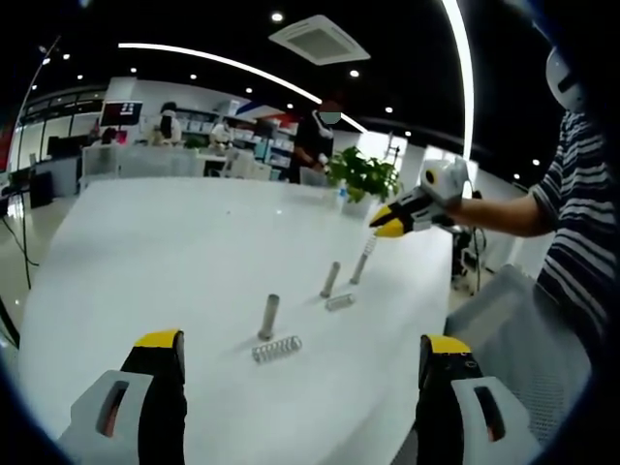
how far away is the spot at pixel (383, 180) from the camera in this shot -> approx. 89.4 centimetres
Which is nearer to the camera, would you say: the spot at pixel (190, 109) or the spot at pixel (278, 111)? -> the spot at pixel (190, 109)
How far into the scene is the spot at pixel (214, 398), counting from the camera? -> approx. 12.1 centimetres
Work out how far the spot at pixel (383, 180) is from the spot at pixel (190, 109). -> approx. 472.6 centimetres
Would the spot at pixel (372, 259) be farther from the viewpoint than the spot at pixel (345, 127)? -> no
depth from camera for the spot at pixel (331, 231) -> approx. 64.3 centimetres
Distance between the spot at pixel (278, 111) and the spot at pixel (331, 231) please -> approx. 544.0 centimetres
